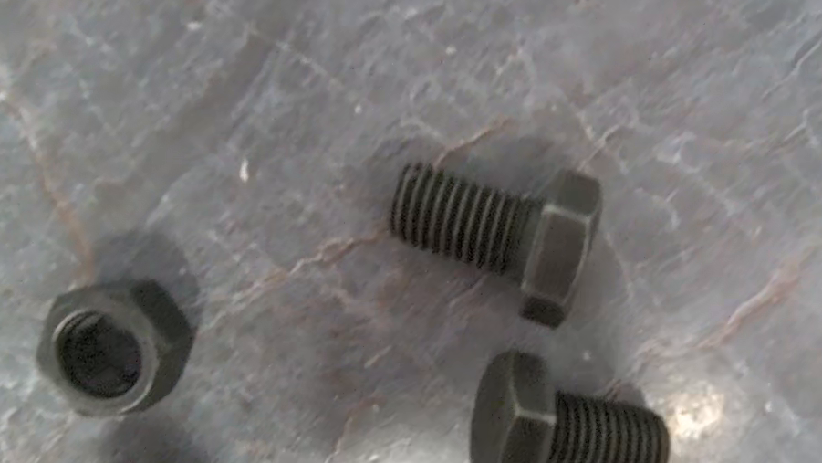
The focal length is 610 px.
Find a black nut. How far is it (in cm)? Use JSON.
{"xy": [113, 352], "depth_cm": 11.0}
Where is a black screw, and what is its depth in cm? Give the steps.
Location: (520, 238)
Opposite edges: (395, 194), (585, 256)
Size in pixels = sqrt((585 - 395)**2 + (256 - 194)**2) = 200 px
Real size ~ 3.2 cm
Distance = focal length * real size / size in pixels = 610 * 3.2 / 200 = 9.8 cm
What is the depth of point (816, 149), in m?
0.11
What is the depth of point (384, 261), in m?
0.12
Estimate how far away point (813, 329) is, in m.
0.12
